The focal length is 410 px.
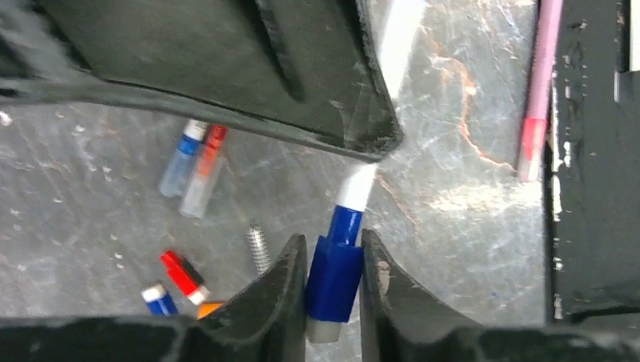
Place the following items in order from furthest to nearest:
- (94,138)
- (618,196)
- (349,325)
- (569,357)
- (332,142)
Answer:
1. (94,138)
2. (618,196)
3. (332,142)
4. (349,325)
5. (569,357)

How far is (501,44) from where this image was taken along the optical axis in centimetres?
24.9

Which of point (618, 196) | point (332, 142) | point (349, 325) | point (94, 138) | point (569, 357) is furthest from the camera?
point (94, 138)

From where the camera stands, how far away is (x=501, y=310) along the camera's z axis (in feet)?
0.900

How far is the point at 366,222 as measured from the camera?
273 millimetres

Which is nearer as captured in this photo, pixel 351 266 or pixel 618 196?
pixel 351 266

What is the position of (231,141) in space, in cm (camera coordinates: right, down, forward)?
(-5.7, -2.5, 27.3)

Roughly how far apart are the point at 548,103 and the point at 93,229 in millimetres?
313

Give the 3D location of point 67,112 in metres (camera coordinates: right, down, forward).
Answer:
(-0.167, -0.045, 0.280)

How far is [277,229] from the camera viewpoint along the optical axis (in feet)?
0.916

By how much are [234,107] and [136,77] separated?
0.019 meters

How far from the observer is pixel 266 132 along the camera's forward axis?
0.091 metres

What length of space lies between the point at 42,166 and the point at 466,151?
28.3 centimetres

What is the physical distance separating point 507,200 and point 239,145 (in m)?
0.179

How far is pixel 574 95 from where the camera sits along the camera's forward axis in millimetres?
250

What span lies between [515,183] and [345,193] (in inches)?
7.20

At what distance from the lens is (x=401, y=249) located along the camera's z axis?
274 millimetres

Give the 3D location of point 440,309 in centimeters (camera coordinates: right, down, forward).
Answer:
(2.4, 2.5, 8.0)

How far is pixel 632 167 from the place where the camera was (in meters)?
0.251

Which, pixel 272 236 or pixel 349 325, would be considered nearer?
pixel 349 325

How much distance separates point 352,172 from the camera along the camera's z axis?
0.402 feet

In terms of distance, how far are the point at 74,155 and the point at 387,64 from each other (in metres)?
0.254
